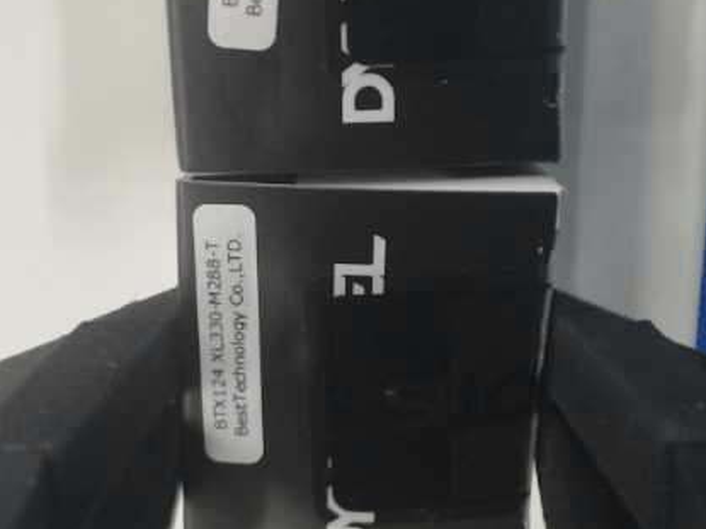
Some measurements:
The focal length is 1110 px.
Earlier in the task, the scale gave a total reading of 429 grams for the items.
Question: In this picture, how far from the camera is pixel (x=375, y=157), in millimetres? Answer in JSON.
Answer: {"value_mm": 148}

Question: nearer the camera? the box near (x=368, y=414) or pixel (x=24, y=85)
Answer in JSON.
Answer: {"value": "box near (x=368, y=414)"}

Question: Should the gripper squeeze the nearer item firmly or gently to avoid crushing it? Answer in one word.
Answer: Gently

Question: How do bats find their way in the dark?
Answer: Many bats use echolocation, making calls and listening for the echoes.

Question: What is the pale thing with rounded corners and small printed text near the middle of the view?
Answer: It is a white label with a product code and a company name printed on it.

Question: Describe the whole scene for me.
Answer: Two black boxes with white lettering and white labels sit end to end between the dark fingers of a gripper. The background is pale, with a strip of blue at the right edge.

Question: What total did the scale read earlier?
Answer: 429 grams

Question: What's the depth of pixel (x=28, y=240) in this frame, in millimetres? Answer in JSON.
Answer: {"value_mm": 188}

